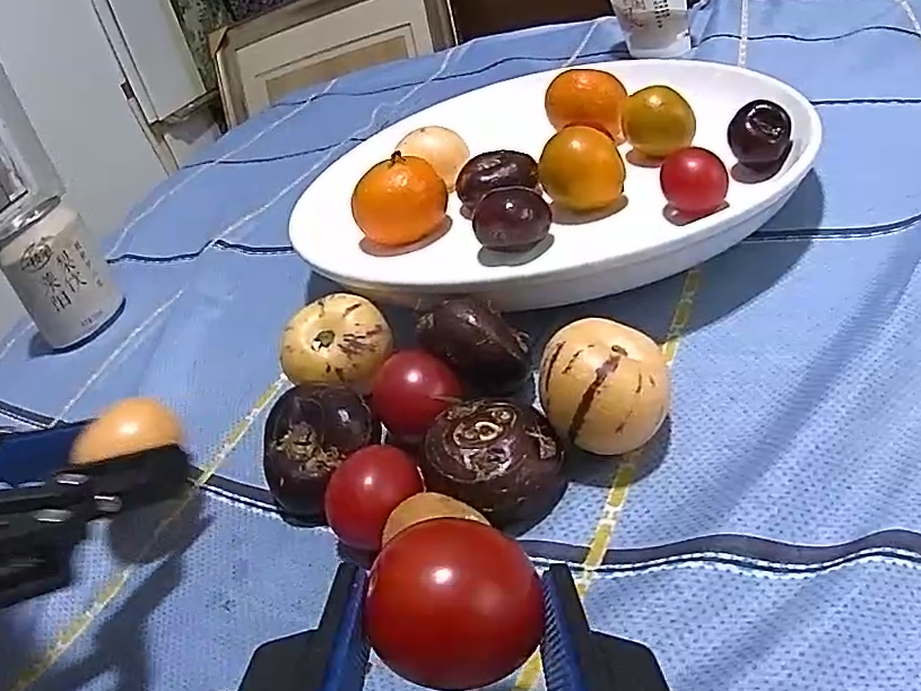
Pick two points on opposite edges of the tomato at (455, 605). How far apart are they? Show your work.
Real span ≈ 2.9 cm
Edges: (364, 605), (544, 605)
Span in the image = 544 - 364 = 180 px
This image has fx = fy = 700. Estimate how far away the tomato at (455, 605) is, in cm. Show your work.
Distance = focal length · real span / span in the image = 700 · 2.9 / 180 = 11.3 cm
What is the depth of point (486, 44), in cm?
65.1
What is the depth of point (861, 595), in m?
0.14
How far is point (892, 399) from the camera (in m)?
0.18
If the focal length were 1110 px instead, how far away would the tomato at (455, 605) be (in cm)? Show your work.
Distance = focal length · real span / span in the image = 1110 · 2.9 / 180 = 17.9 cm
